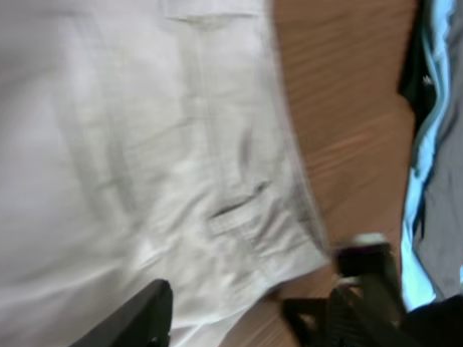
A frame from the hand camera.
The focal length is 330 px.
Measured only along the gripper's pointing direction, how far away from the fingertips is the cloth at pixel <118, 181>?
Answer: 4.8 in.
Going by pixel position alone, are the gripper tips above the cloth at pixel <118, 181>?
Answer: No.
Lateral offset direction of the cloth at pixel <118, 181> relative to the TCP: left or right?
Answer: Left.
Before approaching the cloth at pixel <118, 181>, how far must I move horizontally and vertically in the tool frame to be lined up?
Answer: Left by 3.5 in / down by 0.9 in.
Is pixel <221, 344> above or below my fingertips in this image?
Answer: Below.
